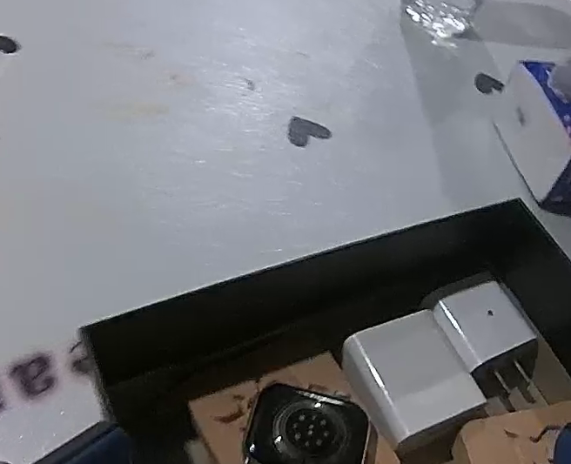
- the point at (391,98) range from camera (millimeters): 429
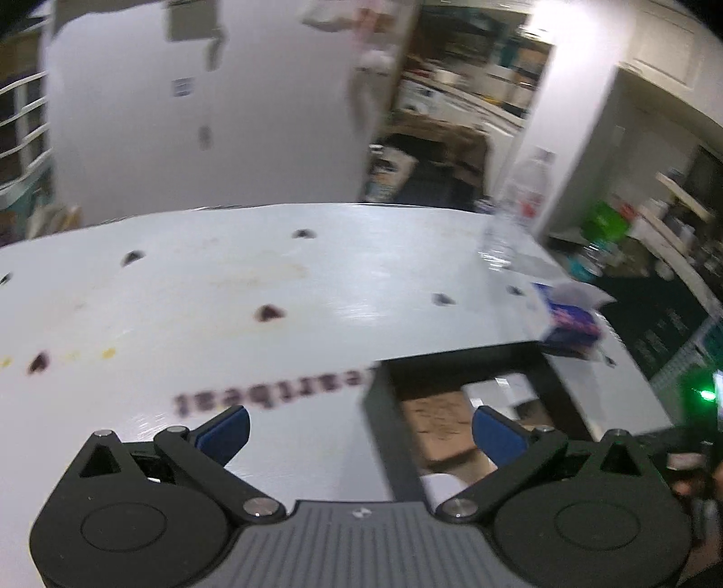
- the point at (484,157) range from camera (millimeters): 1127
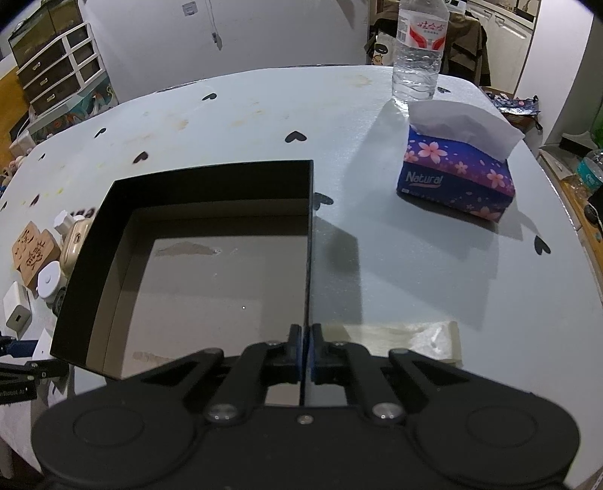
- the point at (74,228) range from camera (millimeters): 234
